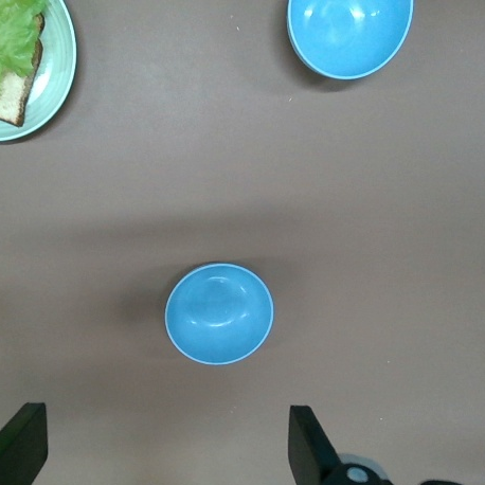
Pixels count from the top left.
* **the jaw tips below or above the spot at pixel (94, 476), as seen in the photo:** above
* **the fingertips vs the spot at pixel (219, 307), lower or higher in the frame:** lower
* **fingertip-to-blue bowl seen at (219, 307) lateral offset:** 4 centimeters to the right
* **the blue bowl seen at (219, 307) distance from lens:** 55 centimeters
